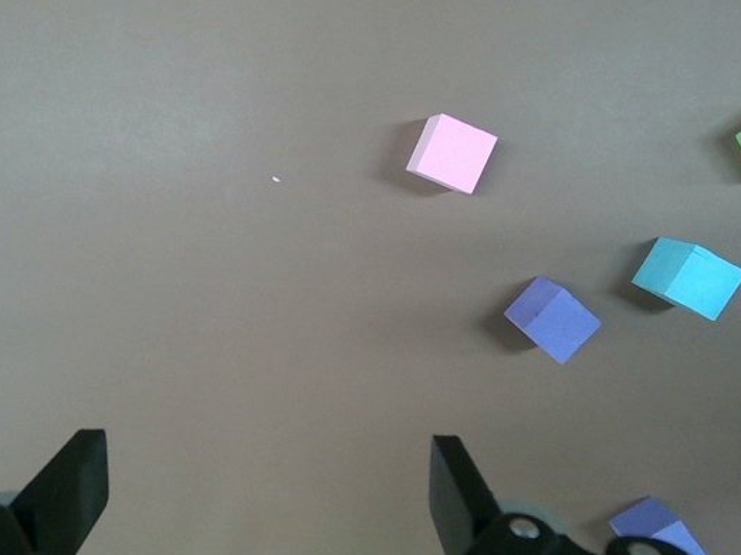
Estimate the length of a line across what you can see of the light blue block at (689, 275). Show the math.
True span ≈ 6.3 cm
Edge pixels: (675, 304), (704, 247)
Span in pixels = √((704 − 675)² + (304 − 247)²) = 64 px
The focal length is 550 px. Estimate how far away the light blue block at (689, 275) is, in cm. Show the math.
Depth = focal length × true span / span in pixels = 550 × 6.3 / 64 = 54.1 cm
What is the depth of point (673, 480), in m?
0.647
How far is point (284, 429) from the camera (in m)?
0.646
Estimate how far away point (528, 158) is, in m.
0.594
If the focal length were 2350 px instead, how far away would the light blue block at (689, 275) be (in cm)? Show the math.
Depth = focal length × true span / span in pixels = 2350 × 6.3 / 64 = 231.3 cm
